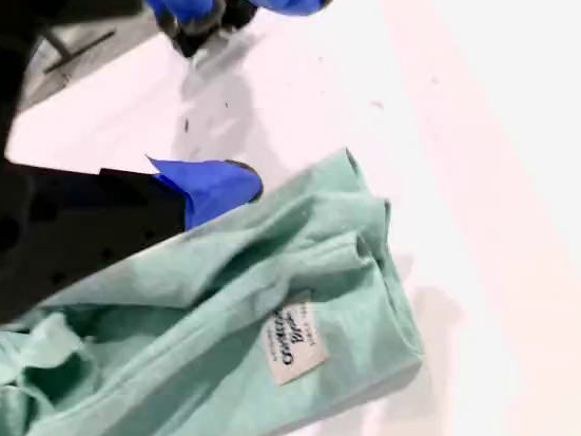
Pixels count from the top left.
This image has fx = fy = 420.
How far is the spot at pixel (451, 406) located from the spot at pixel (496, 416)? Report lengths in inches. 0.4
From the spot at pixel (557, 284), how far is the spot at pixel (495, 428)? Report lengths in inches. 1.4
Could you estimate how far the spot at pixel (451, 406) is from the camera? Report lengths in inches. 3.7
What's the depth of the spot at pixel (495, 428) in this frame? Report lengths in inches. 3.5
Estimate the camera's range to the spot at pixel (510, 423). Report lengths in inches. 3.5
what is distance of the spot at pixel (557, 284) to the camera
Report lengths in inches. 3.7
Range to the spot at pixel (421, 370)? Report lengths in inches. 4.0
